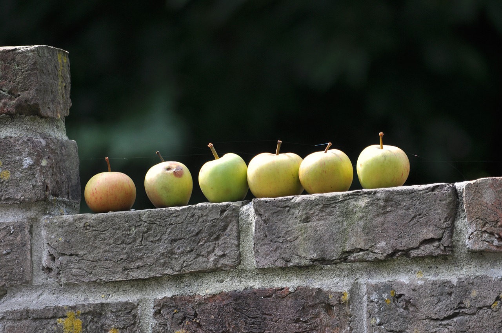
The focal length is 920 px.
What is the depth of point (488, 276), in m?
0.835
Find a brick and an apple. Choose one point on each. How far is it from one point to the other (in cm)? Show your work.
Brick: at (355, 226), depth ~ 87.5 cm
Apple: at (224, 178), depth ~ 97.5 cm
Gap in the image plane ~ 13.4 cm
Depth gap = 97.5 - 87.5 = 10.0 cm
Total distance = sqrt(gap in the image plane**2 + depth gap**2) = sqrt(13.4**2 + 10.0**2) = 16.7 cm
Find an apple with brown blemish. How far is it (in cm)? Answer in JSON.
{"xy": [168, 184], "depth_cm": 100.3}
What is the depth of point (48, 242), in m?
0.965
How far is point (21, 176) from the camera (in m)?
0.978
